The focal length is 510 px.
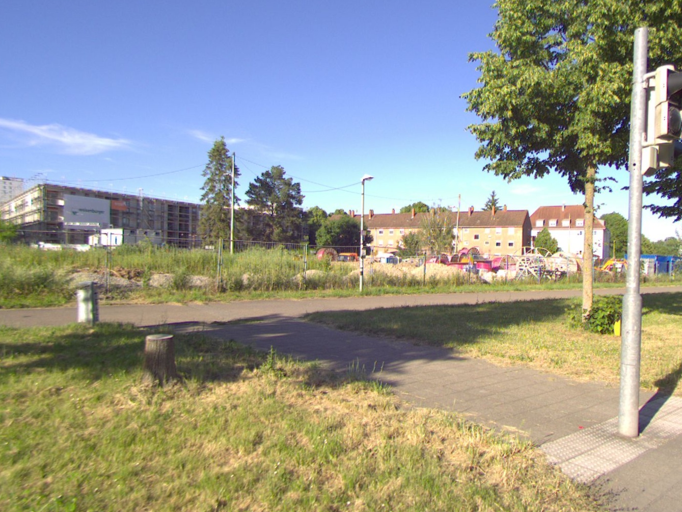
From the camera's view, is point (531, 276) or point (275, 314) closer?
point (275, 314)

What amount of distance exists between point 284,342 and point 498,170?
287 inches

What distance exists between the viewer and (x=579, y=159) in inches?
481

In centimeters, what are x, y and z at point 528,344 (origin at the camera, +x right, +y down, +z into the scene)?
(324, 148, 857)

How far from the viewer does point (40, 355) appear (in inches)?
276

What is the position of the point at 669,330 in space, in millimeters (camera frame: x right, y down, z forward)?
(7835, 1714, 11724)

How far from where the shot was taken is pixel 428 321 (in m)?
11.3

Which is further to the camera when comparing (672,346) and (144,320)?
(144,320)

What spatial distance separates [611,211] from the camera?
12460 mm

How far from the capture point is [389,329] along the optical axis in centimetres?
1002

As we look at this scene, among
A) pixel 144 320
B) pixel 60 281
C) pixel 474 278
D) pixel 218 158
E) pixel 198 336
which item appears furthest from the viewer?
pixel 218 158

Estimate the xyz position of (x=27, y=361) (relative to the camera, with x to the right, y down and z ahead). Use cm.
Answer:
(-397, 129, 658)

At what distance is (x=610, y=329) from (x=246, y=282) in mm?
12097

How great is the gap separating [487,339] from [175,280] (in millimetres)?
11238

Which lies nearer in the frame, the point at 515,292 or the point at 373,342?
the point at 373,342

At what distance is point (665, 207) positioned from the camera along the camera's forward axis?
19705mm

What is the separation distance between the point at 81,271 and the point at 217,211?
6442 centimetres

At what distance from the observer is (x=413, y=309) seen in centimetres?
1350

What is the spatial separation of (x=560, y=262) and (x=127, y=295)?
32172 mm

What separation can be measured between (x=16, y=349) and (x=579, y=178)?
13.6 m

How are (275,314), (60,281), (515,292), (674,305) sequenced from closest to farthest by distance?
(275,314) < (60,281) < (674,305) < (515,292)

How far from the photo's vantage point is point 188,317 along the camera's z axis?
1176cm

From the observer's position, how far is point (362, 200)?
1978 centimetres
